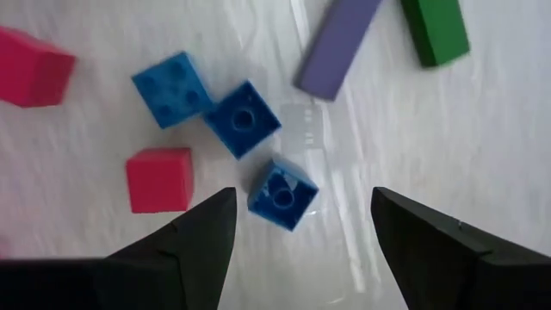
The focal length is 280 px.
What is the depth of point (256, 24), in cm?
17.0
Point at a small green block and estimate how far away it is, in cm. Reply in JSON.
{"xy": [433, 15], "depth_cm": 16.7}
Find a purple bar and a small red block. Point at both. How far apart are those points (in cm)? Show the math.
Purple bar: at (320, 78), depth ≈ 17.0 cm
Small red block: at (159, 167), depth ≈ 15.4 cm
Difference across the image ≈ 10.5 cm
Depth difference = 17.0 - 15.4 = 1.6 cm
Straight-line distance = sqrt(difference across the image^2 + depth difference^2) = sqrt(10.5^2 + 1.6^2) = 10.6 cm
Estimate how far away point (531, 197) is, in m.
0.226
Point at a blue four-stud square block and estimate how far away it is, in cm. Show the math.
Location: (169, 85)
Edge pixels: (158, 64), (186, 118)
Size in pixels = sqrt((186 - 158)^2 + (118 - 64)^2) = 61 px
Real size ≈ 3.1 cm
Distance = focal length * real size / size in pixels = 280 * 3.1 / 61 = 14.2 cm
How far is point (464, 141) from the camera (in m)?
0.207
